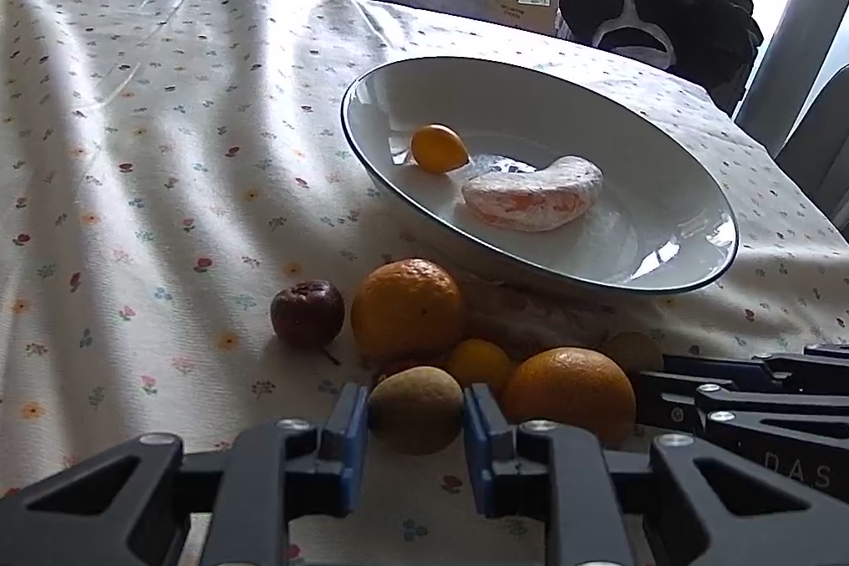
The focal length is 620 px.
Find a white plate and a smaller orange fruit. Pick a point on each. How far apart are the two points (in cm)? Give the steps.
White plate: pixel (659, 230), depth ≈ 31.6 cm
Smaller orange fruit: pixel (436, 150), depth ≈ 30.9 cm
Offset across the image ≈ 12.7 cm
Depth offset = 31.6 − 30.9 = 0.7 cm
Distance = √(offset across the image² + depth offset²) = √(12.7² + 0.7²) = 12.7 cm
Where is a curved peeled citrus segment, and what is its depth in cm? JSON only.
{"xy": [543, 200], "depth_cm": 28.6}
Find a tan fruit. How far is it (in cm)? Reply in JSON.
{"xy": [418, 403], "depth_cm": 14.2}
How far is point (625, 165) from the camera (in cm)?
35.4
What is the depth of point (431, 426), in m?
0.141
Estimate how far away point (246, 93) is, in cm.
34.3
